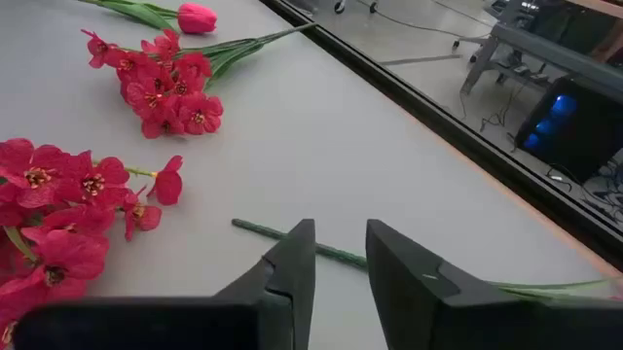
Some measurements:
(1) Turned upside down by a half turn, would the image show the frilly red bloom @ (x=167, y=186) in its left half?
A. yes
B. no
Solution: B
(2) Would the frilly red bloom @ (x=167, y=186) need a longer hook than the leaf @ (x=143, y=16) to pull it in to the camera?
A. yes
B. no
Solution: B
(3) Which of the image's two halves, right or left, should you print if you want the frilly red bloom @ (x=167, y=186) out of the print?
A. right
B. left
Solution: A
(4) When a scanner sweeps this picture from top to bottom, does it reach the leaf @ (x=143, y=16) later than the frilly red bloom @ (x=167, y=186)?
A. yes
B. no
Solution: B
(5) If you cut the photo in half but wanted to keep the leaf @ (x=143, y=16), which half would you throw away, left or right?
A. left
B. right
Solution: B
